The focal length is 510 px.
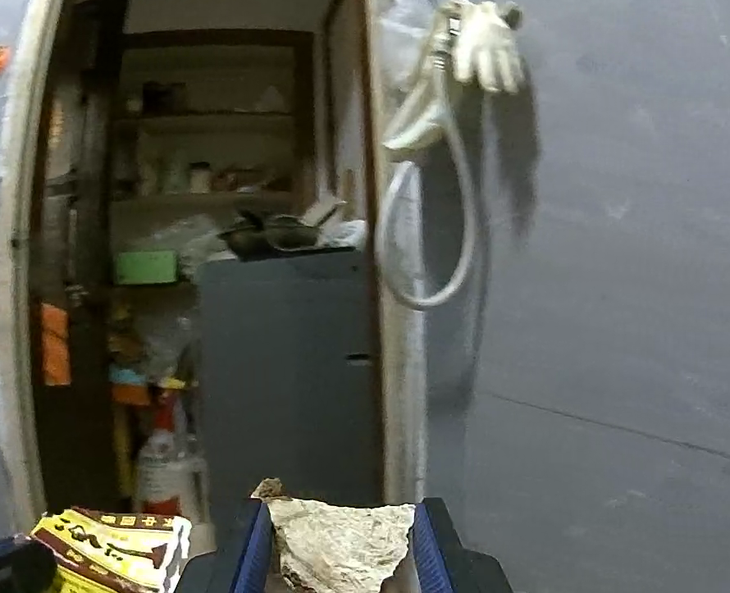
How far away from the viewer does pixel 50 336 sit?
4.589 feet

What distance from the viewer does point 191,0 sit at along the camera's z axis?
180.3cm

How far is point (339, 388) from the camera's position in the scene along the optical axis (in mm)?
1243

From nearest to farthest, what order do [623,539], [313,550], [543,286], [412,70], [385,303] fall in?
[313,550]
[623,539]
[543,286]
[412,70]
[385,303]

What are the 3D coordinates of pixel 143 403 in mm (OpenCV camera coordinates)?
(-742, 341, 1549)

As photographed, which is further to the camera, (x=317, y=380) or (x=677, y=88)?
(x=317, y=380)

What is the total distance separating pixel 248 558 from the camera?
8.7 cm

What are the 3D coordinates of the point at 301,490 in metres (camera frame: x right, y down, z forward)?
(-0.157, 0.480, 1.184)

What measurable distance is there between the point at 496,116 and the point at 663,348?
488mm

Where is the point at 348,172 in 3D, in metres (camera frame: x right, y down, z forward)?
(-0.057, -0.457, 1.818)

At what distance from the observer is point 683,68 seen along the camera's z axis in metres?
0.42

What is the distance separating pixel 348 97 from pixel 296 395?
3.810 feet

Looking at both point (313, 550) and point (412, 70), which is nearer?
point (313, 550)

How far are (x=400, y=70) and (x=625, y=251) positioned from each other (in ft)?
1.70

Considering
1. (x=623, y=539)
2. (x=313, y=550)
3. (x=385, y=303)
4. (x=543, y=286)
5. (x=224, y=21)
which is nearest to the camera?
(x=313, y=550)

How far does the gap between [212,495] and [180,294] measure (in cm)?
101.7

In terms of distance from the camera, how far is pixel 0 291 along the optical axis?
0.69 meters

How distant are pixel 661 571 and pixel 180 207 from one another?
201.5 centimetres

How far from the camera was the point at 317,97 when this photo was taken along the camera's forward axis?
6.883ft

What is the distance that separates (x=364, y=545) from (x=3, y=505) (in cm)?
88.0

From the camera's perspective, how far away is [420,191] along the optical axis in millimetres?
909

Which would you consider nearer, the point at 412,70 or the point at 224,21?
the point at 412,70

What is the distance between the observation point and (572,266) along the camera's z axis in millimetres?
634
